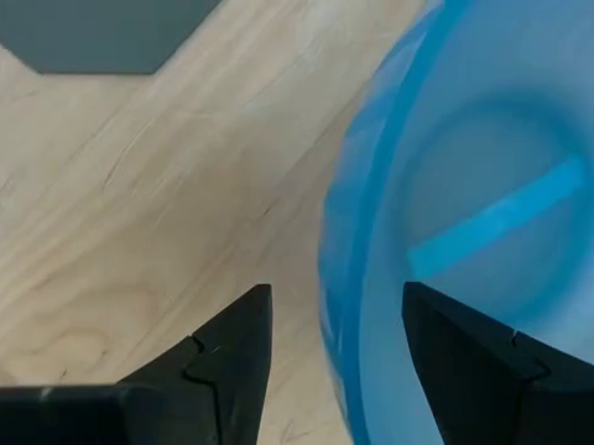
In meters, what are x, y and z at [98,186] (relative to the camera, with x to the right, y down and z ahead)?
(-0.056, -0.010, 0.113)

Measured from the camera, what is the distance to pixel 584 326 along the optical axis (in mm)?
158

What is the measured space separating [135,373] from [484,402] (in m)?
0.06

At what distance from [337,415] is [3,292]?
0.12 m

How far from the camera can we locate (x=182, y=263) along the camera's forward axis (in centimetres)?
12.3

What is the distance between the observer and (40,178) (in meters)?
0.11

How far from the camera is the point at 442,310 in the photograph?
0.09 m

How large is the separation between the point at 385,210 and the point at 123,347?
0.09 m

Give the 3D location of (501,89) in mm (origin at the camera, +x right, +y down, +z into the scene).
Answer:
(66, -43, 128)

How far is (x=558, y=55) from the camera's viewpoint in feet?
0.40

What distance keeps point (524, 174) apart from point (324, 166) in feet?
0.25

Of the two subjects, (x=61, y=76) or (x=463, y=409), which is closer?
(x=463, y=409)

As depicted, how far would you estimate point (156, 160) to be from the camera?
116 millimetres

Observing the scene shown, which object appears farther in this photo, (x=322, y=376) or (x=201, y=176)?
(x=322, y=376)

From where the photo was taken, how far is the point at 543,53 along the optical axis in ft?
0.40

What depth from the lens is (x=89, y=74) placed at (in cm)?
10.8
